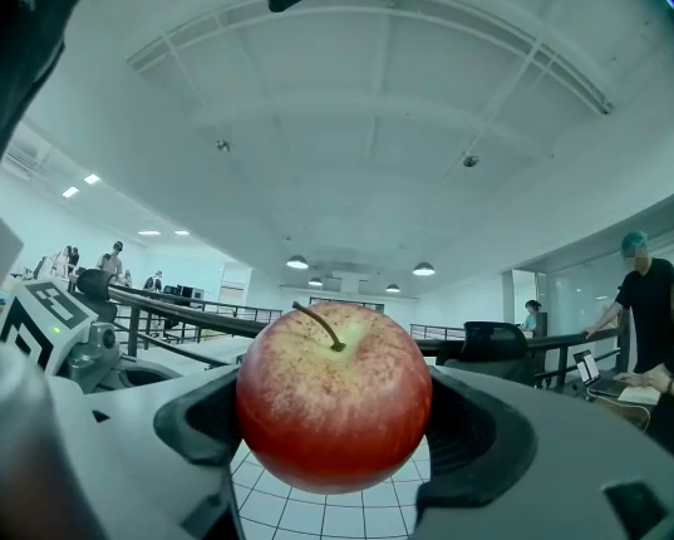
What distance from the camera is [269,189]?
366.4 cm

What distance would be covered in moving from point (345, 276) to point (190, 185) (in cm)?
506.7

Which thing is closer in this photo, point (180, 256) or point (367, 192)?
point (367, 192)

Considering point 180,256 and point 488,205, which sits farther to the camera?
point 180,256

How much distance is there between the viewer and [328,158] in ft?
9.479

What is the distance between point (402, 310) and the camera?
719.3cm

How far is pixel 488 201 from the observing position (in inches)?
122.04

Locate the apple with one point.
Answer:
(331,396)

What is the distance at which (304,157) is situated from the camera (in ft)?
9.417

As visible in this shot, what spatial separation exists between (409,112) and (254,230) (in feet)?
14.126

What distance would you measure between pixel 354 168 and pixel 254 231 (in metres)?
3.137

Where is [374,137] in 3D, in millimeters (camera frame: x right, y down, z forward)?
(542, -1913, 2394)

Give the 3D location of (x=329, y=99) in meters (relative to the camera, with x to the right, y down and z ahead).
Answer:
(-0.093, -2.103, 1.886)

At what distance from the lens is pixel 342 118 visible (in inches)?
84.65

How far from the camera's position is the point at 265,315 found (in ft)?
21.154

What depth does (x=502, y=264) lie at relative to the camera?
286.6 centimetres

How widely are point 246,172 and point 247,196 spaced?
798mm

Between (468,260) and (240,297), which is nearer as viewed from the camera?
(468,260)
